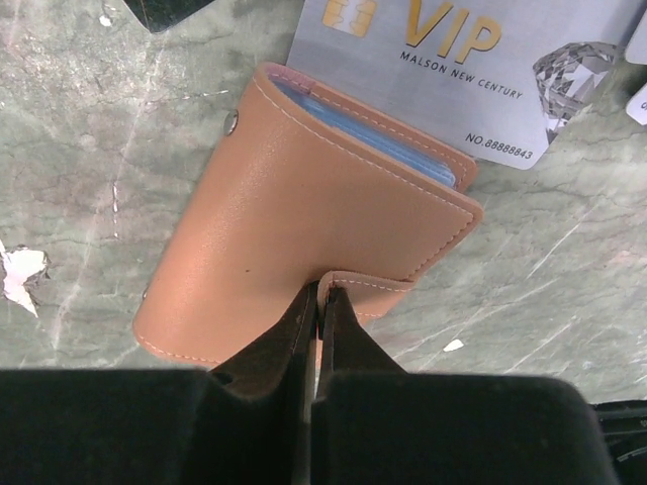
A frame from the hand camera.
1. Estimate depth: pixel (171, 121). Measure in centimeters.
11.2 cm from the camera.
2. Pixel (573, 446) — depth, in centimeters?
Around 2.9 cm.
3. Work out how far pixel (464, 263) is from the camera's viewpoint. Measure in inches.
Estimated at 6.5 in.
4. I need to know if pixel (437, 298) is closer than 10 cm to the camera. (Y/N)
N
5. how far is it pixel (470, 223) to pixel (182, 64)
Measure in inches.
~3.4 in
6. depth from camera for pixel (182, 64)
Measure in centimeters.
It's 10.3 cm away.
